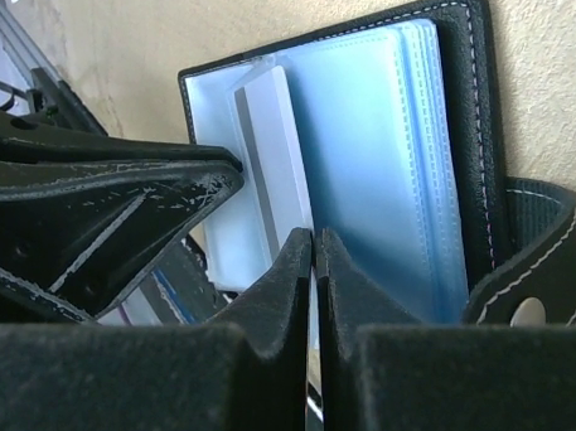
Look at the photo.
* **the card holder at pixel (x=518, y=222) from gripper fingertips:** 6.1 cm
